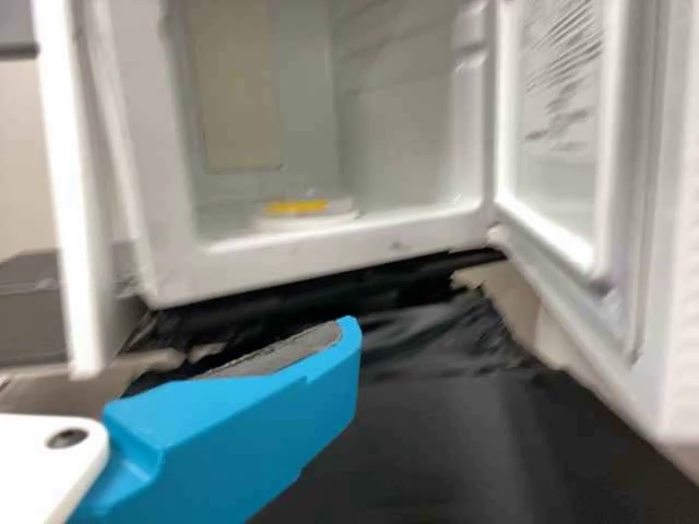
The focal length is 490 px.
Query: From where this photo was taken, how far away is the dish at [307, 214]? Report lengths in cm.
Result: I'd say 38.3 centimetres.
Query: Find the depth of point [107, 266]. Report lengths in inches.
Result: About 13.8 inches.
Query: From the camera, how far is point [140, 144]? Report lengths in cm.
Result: 30.4 centimetres from the camera.
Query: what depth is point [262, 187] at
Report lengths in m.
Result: I'd estimate 0.600 metres.
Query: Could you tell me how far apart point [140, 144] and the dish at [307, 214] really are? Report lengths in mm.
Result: Around 129 millimetres.
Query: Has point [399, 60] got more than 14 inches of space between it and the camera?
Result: yes
